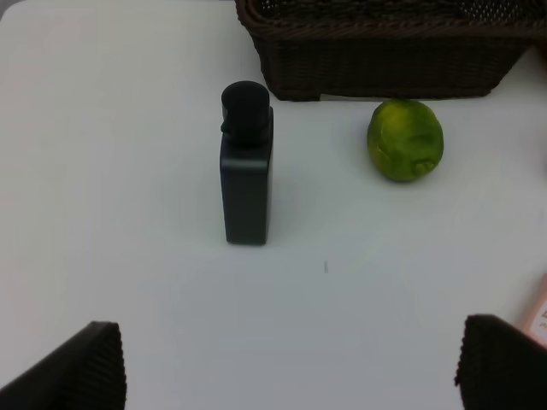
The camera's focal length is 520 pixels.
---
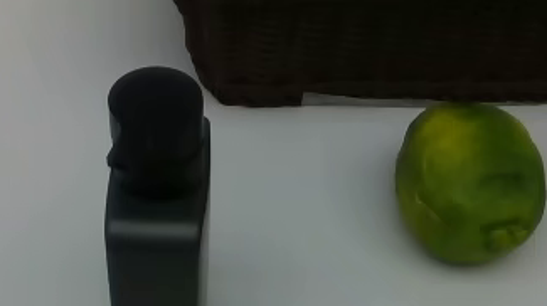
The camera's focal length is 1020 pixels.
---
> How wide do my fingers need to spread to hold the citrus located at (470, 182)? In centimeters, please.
approx. 6.5 cm
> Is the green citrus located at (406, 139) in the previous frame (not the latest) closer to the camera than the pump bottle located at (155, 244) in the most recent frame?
no
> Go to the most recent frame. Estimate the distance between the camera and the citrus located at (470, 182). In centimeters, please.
approx. 44.5 cm
